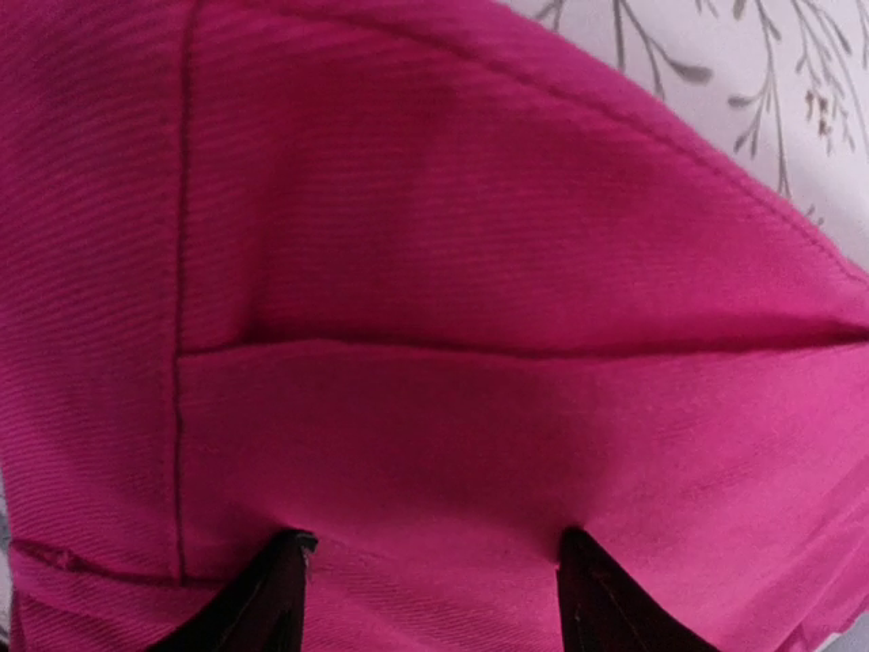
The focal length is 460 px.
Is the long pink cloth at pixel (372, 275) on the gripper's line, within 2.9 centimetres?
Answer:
no
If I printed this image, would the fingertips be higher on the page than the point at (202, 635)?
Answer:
yes
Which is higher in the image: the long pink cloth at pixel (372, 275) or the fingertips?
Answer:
the long pink cloth at pixel (372, 275)
